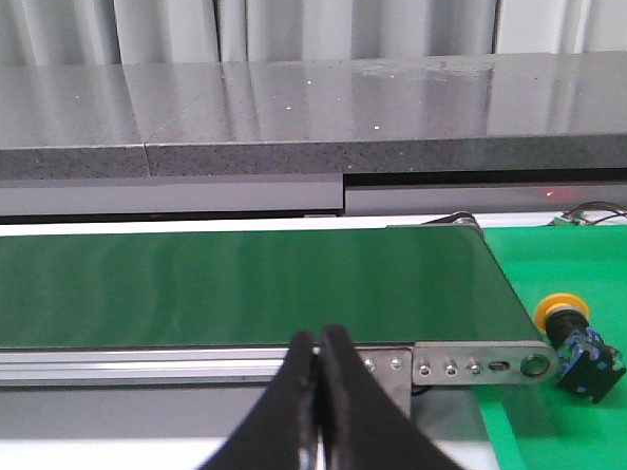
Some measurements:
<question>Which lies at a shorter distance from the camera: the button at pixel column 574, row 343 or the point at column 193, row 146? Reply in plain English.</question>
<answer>Closer: the button at pixel column 574, row 343</answer>
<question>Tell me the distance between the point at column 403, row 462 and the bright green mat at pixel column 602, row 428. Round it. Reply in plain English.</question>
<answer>approx 32 cm</answer>
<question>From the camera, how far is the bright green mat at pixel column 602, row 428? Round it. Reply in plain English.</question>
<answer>32 cm from the camera.</answer>
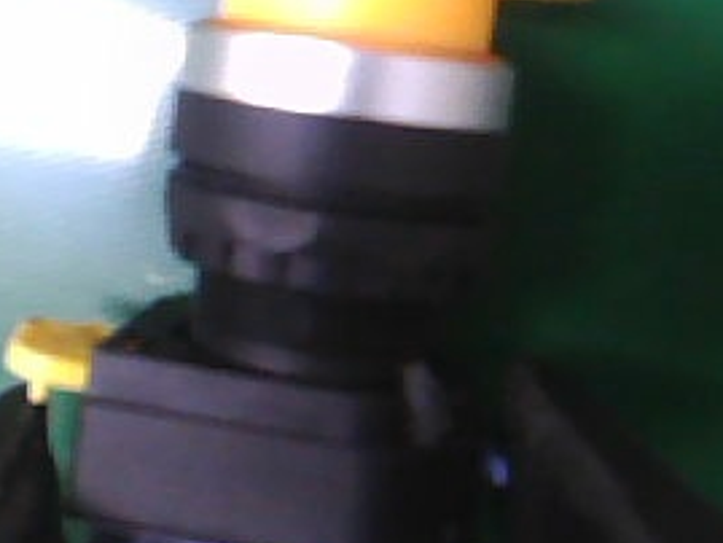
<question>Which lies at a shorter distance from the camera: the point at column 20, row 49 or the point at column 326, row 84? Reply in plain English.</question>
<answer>Closer: the point at column 326, row 84</answer>
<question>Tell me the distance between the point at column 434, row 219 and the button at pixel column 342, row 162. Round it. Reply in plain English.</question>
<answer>approx 1 cm</answer>
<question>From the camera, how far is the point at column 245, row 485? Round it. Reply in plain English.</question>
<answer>10 cm from the camera.</answer>
